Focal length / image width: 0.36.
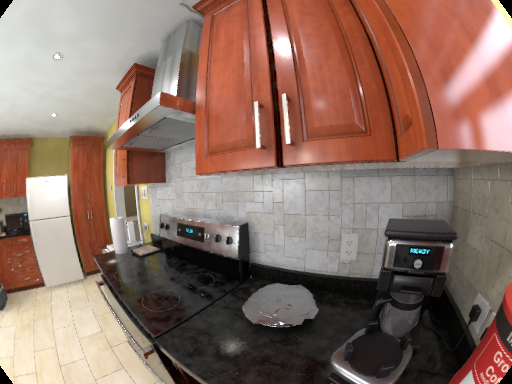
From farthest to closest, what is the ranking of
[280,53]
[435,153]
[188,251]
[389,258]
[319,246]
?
[188,251]
[319,246]
[280,53]
[389,258]
[435,153]

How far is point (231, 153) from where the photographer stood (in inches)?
21.44

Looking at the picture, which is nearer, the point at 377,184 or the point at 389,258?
the point at 389,258

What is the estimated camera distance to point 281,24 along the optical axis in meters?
0.416

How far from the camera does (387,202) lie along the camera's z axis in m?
0.584

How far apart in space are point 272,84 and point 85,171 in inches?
128.40

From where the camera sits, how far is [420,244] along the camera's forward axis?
304 millimetres

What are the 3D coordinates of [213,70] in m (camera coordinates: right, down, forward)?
(-0.155, -0.444, 0.570)

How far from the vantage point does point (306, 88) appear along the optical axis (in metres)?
0.412

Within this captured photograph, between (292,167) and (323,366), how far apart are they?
565mm

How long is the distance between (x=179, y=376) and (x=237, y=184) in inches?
38.25

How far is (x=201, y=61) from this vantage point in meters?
0.602

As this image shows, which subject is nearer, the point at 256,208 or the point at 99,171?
the point at 256,208

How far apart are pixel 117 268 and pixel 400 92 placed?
1.458 m

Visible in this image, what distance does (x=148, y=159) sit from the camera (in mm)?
1178

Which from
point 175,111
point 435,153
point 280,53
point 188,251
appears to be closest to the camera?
point 435,153

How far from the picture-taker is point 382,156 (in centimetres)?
33.3

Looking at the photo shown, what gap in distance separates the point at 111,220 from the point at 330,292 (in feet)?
4.953

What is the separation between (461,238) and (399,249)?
0.363 meters

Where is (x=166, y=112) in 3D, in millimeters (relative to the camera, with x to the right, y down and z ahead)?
(-318, -282, 568)

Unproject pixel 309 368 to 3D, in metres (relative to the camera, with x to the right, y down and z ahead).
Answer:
(0.143, 0.473, 0.325)

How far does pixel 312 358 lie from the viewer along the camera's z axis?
36.0cm

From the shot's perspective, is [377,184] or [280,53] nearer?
[280,53]
